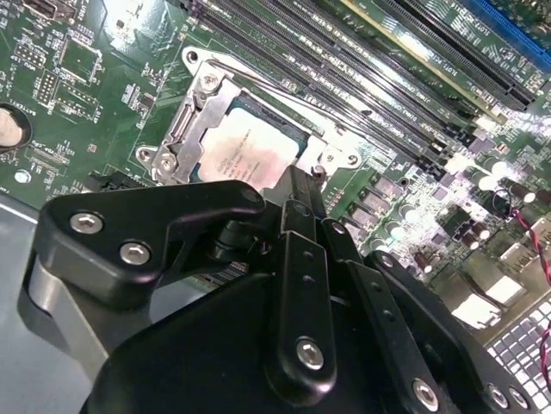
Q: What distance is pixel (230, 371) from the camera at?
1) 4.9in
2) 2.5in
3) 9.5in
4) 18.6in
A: 2) 2.5in
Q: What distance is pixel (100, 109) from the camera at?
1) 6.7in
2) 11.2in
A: 1) 6.7in
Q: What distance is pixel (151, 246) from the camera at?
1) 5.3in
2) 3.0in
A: 2) 3.0in
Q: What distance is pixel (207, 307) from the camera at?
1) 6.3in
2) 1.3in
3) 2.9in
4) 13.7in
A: 3) 2.9in
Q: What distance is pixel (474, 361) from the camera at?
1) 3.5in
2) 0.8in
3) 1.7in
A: 1) 3.5in
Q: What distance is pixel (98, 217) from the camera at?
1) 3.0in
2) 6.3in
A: 1) 3.0in
